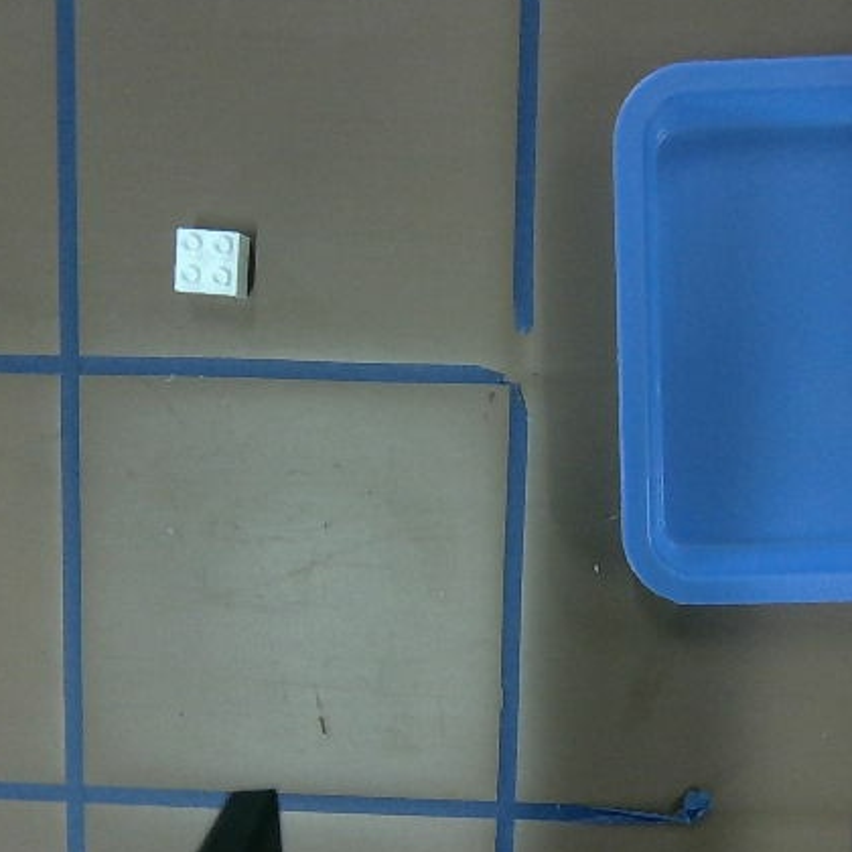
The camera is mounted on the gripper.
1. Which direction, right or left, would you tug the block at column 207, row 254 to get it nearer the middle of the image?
right
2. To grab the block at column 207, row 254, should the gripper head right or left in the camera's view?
left
